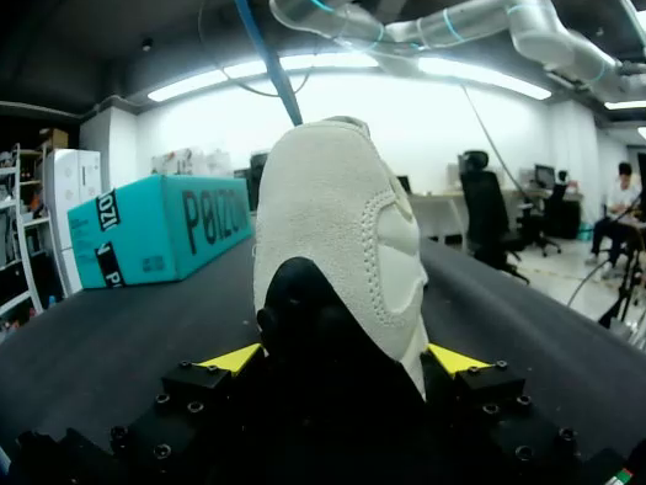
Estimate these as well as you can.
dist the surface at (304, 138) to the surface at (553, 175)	4.91 m.
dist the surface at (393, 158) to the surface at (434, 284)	3.14 m.
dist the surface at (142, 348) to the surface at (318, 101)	3.36 m.
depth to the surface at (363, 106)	2.96 m.
